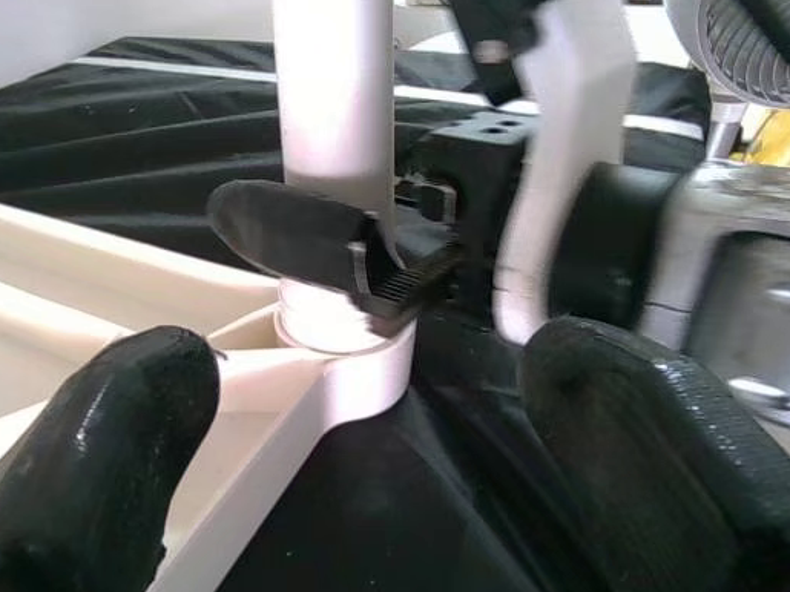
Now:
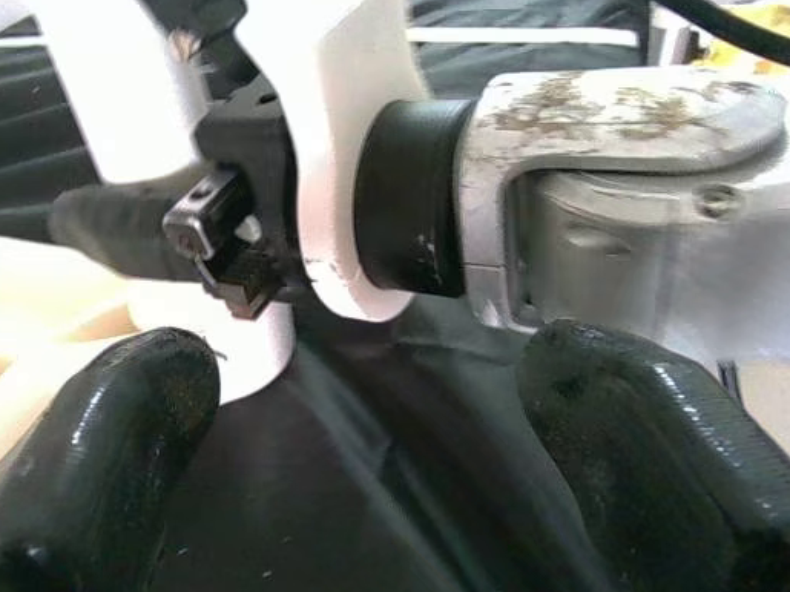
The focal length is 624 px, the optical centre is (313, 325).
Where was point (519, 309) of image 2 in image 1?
hidden
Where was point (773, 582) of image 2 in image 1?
on the gripper
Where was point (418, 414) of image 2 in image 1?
[507, 452]
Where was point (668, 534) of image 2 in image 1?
on the gripper
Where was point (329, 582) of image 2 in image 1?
out of view
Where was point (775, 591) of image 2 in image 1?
on the gripper
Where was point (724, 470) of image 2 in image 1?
on the gripper
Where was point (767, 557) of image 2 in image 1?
on the gripper
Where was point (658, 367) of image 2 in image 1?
on the gripper
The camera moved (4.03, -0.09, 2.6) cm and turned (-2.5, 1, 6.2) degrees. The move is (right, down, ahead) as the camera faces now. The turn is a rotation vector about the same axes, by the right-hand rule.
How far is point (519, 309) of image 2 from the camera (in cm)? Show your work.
In image 1: hidden, so can't triangulate
Depth by eye: about 12.8 cm
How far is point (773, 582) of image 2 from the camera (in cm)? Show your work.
In image 1: it moves with the camera, so can't triangulate
Depth by eye: about 5.3 cm
